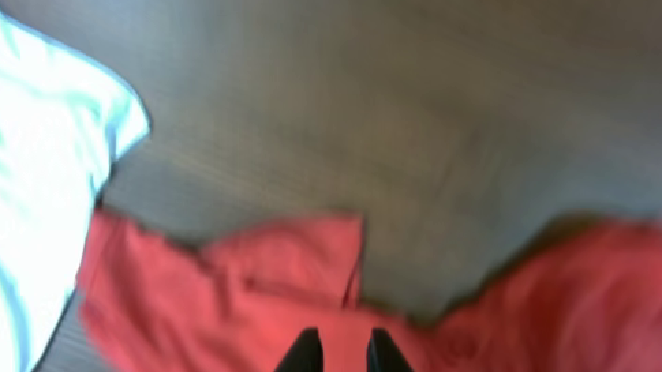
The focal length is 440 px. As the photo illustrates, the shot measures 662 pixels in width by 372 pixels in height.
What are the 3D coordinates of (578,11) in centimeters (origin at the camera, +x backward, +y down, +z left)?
(-26.9, -10.9, -15.4)

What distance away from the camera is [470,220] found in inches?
11.56

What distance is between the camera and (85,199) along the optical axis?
0.890 ft

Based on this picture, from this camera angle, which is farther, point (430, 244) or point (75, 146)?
point (430, 244)

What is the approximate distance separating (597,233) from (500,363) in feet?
0.372

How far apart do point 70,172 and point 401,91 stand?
204 millimetres

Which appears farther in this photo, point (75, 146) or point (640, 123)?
point (640, 123)

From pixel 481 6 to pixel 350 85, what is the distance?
0.093 m

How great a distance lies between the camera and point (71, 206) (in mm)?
271

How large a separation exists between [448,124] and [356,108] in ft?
0.195

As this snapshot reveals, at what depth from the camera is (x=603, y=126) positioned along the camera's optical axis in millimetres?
285

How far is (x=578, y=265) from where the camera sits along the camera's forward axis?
11.62 inches

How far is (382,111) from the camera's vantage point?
0.275 metres

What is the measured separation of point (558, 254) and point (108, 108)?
11.92 inches

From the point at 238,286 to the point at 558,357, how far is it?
22.9 centimetres

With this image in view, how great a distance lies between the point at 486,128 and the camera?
0.281 metres

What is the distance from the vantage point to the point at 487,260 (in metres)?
0.301

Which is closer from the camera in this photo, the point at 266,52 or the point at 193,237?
the point at 266,52

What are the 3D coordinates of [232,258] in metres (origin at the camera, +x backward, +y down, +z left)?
(-0.289, 0.047, 0.063)

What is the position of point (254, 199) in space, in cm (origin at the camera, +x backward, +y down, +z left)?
(-28.3, 0.9, 4.8)

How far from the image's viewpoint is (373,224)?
29.0 cm
